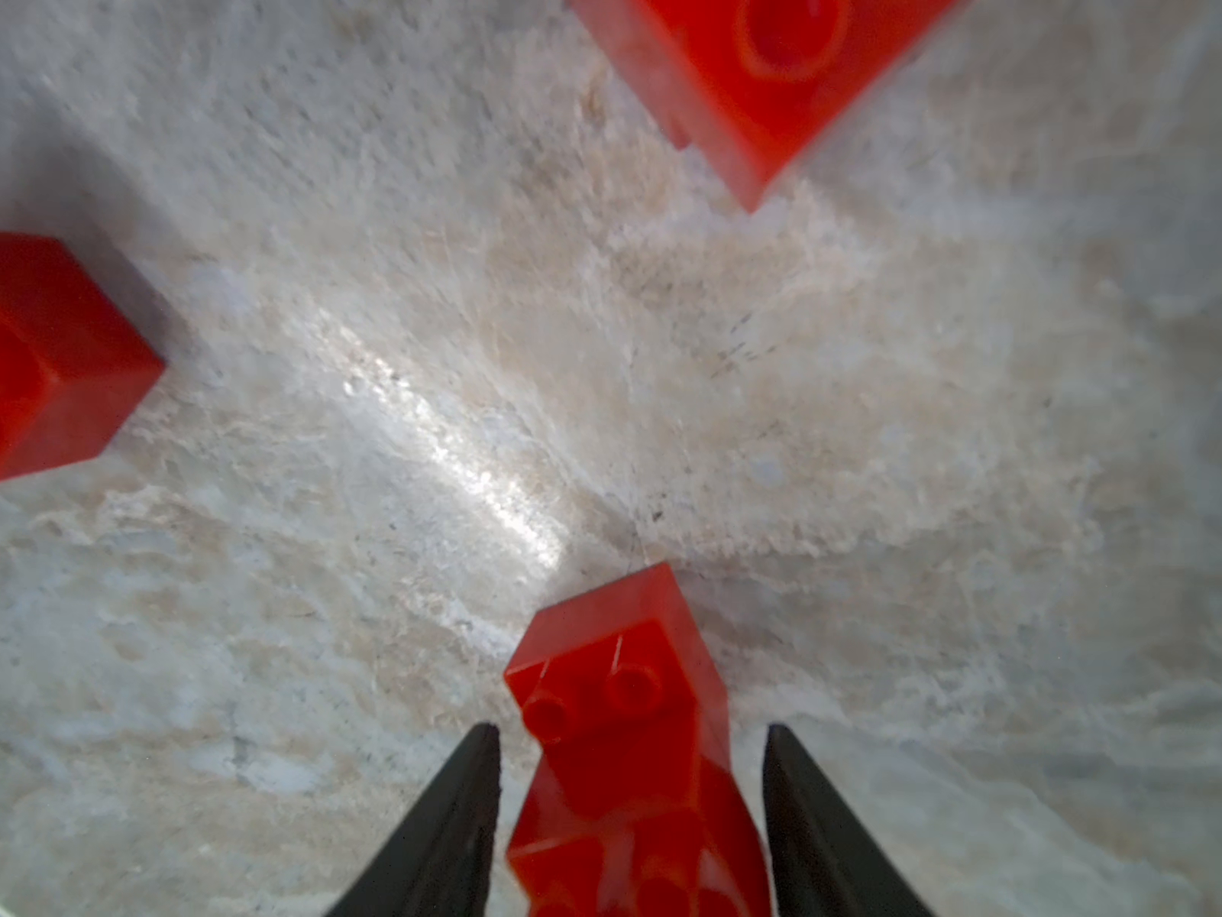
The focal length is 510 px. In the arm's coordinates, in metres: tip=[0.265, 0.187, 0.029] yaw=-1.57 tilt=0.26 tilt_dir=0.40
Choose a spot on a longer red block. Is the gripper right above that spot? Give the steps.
Longer red block: at (745, 74)
Spot straight below the gripper: (643, 752)
Error right in the picture ≈ 0.012 m
Error up in the picture ≈ 0.092 m
Picture right, in the arm's axes = (cos(yaw), sin(yaw)) = (cos(-1.57), sin(-1.57)) = (0.001, -1.000)
Picture up, in the arm's axes = (-sin(yaw), cos(yaw)) = (1.000, 0.001)
Move = error right × picture right + error up × picture up = 0.012 × (0.001, -1.000) + 0.092 × (1.000, 0.001) = (0.092, -0.012) m
Target = tip + move = (0.265, 0.187) + (0.092, -0.012) = (0.357, 0.175) m
Distance to move = √(0.092² + (-0.012)²) = 0.093 m
Lined up (within 0.02 m)? 0.093 ≥ 0.02, so no
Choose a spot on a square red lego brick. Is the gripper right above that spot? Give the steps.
Square red lego brick: at (47, 367)
Spot straight below the gripper: (643, 752)
Error right in the picture ≈ -0.105 m
Error up in the picture ≈ 0.064 m
Picture right, in the arm's axes = (cos(yaw), sin(yaw)) = (cos(-1.57), sin(-1.57)) = (0.001, -1.000)
Picture up, in the arm's axes = (-sin(yaw), cos(yaw)) = (1.000, 0.001)
Move = error right × picture right + error up × picture up = -0.105 × (0.001, -1.000) + 0.064 × (1.000, 0.001) = (0.064, 0.105) m
Target = tip + move = (0.265, 0.187) + (0.064, 0.105) = (0.329, 0.292) m
Distance to move = √(0.064² + 0.105²) = 0.123 m
Lined up (within 0.02 m)? 0.123 ≥ 0.02, so no
